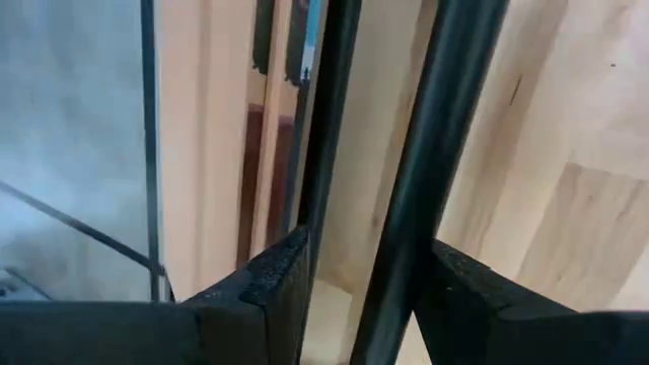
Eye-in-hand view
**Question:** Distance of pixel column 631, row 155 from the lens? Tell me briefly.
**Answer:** Looks like 148 millimeters.

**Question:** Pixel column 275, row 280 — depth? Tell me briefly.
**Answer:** 68 millimeters, roughly.

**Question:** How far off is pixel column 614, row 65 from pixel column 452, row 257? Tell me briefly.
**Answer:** Straight line: 134 millimeters.

